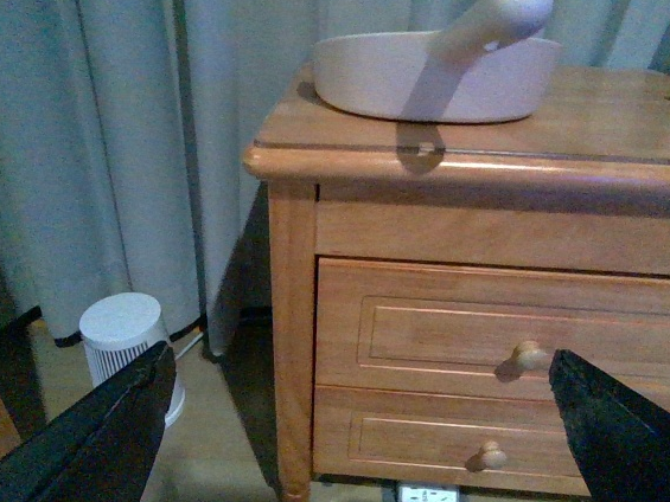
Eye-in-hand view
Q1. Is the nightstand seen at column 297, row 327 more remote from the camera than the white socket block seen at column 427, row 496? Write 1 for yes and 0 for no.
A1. 0

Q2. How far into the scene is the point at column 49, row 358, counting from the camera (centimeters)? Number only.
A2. 85.5

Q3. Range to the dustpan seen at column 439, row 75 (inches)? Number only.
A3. 13.7

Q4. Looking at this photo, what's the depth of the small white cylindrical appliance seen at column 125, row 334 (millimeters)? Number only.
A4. 613

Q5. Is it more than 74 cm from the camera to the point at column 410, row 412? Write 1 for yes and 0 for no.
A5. 0

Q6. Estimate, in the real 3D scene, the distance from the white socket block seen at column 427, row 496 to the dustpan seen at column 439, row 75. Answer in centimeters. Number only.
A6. 50.8

